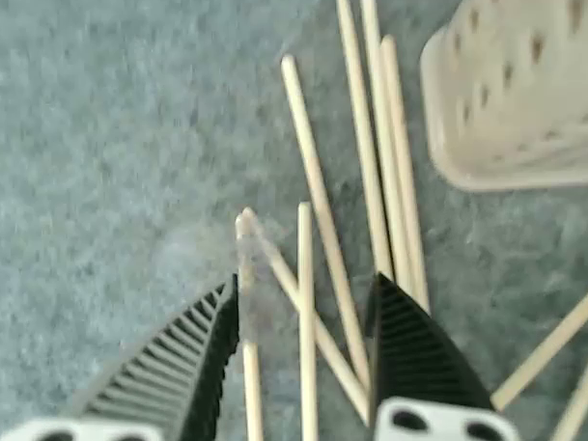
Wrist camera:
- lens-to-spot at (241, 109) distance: 6 inches
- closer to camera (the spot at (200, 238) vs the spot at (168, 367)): the spot at (168, 367)
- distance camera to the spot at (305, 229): 6 inches
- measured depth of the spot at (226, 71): 6 inches
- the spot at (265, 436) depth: 6 inches
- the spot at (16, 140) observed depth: 6 inches
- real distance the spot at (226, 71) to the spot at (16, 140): 3 inches
